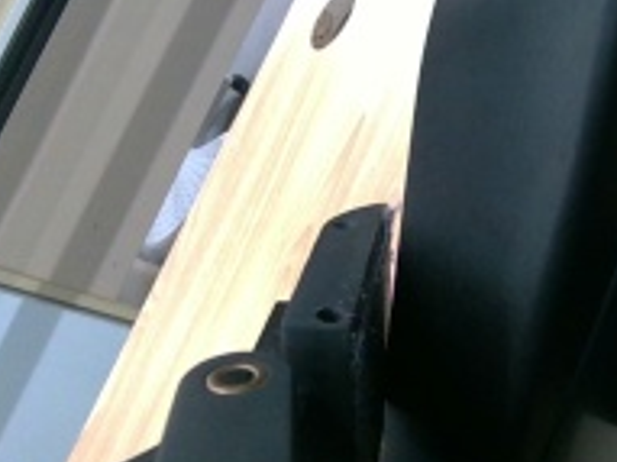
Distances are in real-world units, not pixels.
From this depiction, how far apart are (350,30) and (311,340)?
418 millimetres

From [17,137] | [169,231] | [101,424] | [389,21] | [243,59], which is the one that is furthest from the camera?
[243,59]

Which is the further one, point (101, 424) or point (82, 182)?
point (82, 182)

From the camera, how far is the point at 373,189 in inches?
14.45

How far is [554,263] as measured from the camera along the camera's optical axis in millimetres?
59

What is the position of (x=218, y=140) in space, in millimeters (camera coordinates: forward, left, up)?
(2083, 247, 260)

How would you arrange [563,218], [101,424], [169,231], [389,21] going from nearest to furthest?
[563,218]
[389,21]
[101,424]
[169,231]

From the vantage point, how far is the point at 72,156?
148.1cm

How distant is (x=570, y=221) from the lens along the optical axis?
58mm

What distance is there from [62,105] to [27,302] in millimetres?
384

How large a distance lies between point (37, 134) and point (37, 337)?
0.39 metres

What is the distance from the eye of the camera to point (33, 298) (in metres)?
1.45

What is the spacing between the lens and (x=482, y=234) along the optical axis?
0.215ft

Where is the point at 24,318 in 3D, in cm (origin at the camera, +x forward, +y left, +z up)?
(144.8, 52.8, -16.5)

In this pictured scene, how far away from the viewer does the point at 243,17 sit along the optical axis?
1589mm

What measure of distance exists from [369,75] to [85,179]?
1.18m

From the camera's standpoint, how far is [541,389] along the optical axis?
6.2 centimetres

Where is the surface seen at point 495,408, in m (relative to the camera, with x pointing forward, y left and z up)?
(0.064, -0.018, -0.017)

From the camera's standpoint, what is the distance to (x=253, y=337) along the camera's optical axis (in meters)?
0.41

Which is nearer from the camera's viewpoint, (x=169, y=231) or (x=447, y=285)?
(x=447, y=285)

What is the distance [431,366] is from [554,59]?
0.03 meters

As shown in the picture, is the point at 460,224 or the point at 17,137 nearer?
the point at 460,224

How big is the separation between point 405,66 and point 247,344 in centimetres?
18.3
